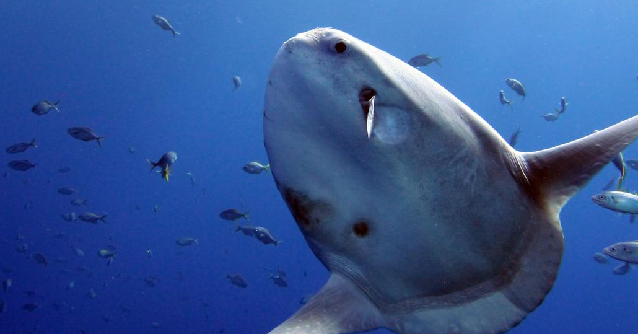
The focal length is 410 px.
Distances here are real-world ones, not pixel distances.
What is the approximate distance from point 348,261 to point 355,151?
1.51 feet

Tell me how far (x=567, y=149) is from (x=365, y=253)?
891mm

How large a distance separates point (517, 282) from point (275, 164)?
948mm

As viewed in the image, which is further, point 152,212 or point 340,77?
point 152,212

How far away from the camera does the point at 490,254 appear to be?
1.44m

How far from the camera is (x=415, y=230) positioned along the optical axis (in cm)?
137

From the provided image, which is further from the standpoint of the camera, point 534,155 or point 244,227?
point 244,227

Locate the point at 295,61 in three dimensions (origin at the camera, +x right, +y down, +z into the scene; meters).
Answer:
(-0.07, -0.33, 1.27)

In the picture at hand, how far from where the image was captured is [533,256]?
1.45 m

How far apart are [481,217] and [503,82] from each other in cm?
4867

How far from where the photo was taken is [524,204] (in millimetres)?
1470

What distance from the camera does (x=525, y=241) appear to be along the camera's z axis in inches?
57.5

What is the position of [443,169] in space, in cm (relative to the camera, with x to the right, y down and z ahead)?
(41, 1, 134)

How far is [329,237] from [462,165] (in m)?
0.53

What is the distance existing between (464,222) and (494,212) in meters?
0.13

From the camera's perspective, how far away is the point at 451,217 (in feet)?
4.48

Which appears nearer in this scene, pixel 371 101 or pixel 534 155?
pixel 371 101

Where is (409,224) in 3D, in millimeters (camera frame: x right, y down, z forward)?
(300, 189, 1366)

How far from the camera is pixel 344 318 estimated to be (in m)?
1.54

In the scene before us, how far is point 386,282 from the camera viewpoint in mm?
1507

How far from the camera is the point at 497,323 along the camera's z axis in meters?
1.43

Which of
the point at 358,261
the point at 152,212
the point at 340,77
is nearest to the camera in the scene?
the point at 340,77

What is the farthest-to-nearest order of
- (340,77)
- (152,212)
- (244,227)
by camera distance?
1. (152,212)
2. (244,227)
3. (340,77)
